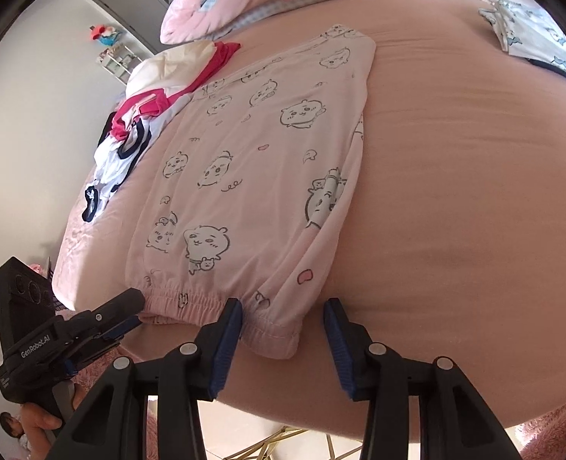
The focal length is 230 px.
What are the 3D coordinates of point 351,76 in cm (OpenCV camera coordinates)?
(6.6, -15.0, 18.4)

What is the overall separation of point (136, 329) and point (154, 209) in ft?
0.412

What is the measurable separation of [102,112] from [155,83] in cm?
198.4

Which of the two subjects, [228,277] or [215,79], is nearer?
[228,277]

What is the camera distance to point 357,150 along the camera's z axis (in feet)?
0.469

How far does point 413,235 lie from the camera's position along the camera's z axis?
0.361 ft

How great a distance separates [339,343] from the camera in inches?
3.19

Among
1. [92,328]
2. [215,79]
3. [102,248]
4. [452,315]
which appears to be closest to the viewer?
[452,315]

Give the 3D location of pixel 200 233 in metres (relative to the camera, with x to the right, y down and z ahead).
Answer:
(-0.061, 0.002, 0.168)

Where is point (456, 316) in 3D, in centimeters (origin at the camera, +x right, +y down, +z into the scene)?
(8.2, 4.0, 8.3)

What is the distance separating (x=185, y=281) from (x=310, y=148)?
13.0 cm

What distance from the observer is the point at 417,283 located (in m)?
0.099

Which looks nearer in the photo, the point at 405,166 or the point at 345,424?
the point at 345,424

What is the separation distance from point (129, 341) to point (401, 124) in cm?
30.5

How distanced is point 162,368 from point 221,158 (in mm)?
184

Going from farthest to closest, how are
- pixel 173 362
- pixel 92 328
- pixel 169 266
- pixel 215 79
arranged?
1. pixel 215 79
2. pixel 169 266
3. pixel 92 328
4. pixel 173 362

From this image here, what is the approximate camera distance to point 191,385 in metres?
0.056

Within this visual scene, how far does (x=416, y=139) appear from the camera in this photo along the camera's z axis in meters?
0.132

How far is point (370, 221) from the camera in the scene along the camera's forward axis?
0.410 feet

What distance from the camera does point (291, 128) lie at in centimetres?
17.9

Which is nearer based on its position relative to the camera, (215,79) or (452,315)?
(452,315)

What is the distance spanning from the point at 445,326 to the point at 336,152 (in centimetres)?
12.2

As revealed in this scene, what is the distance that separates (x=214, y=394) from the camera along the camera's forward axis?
0.189 feet
